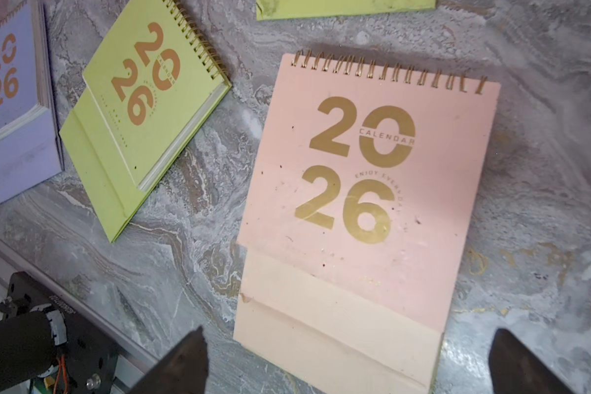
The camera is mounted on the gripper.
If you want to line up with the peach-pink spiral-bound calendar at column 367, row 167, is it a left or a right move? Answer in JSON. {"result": "right"}
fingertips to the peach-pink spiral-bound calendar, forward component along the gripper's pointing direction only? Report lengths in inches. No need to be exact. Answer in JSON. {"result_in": 5}
